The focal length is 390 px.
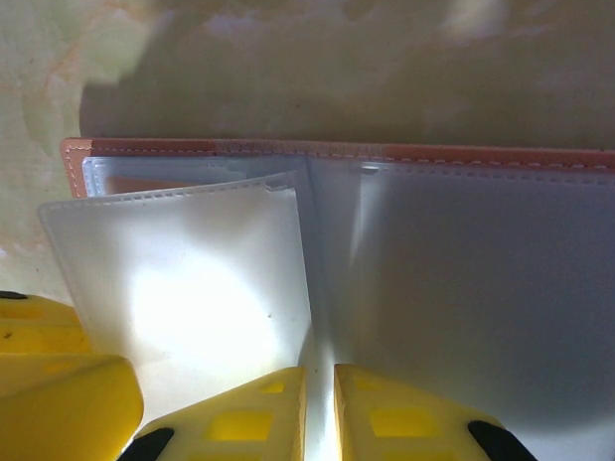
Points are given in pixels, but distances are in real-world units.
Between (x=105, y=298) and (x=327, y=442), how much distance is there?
67 millimetres

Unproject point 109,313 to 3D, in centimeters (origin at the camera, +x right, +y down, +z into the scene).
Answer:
(-4.5, 1.9, 8.8)

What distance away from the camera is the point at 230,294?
0.288 ft

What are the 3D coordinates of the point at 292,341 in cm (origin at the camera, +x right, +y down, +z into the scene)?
(-0.4, 2.6, 9.2)

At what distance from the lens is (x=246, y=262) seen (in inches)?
3.39

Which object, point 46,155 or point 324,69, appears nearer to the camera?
point 324,69

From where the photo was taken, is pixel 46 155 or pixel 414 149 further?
pixel 46 155

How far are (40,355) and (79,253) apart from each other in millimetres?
20

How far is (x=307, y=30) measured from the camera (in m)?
0.080

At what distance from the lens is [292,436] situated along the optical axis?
0.062m

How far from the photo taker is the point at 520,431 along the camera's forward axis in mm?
78

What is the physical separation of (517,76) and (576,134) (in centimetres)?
1.4

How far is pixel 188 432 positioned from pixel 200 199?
1.70 inches

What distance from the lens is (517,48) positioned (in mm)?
65

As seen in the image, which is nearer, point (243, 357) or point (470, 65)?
point (470, 65)

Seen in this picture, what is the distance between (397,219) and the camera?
0.078 meters

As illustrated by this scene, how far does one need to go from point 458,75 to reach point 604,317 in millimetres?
51

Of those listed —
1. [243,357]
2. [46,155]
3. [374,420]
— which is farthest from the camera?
[46,155]

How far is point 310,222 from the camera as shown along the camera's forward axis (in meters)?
0.086

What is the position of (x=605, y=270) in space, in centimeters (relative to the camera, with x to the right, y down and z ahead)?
(5.1, 0.7, 6.5)

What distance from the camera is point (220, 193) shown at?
0.079 m

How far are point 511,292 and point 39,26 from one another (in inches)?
5.70

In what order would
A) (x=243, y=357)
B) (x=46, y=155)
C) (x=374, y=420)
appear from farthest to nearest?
(x=46, y=155) > (x=243, y=357) > (x=374, y=420)
